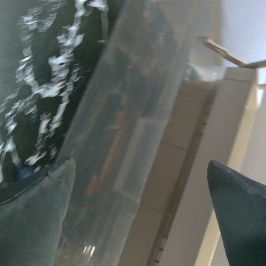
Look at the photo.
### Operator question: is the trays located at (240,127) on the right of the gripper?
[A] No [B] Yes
B

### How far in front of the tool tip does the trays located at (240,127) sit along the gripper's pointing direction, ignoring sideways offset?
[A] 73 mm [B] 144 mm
B

